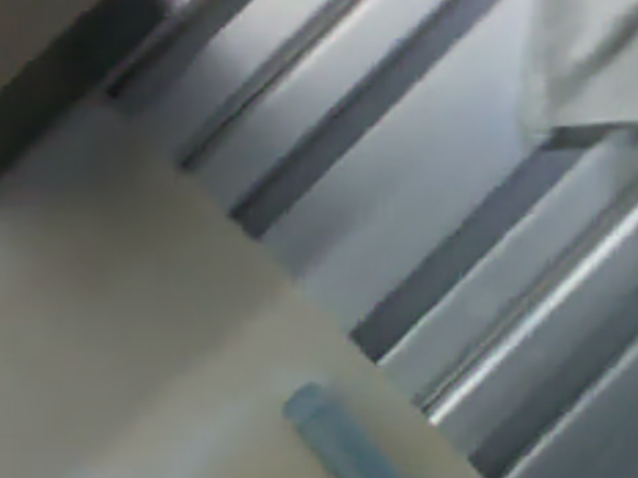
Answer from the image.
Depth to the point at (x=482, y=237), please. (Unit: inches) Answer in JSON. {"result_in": 11.4}
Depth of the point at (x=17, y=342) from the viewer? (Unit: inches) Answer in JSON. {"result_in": 11.6}
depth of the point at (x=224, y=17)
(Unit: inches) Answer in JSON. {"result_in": 11.6}
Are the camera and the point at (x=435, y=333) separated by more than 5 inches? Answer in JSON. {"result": true}
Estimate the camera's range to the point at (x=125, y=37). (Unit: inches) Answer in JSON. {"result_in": 11.1}
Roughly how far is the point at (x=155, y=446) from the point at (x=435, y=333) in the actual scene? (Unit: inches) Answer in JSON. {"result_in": 2.7}
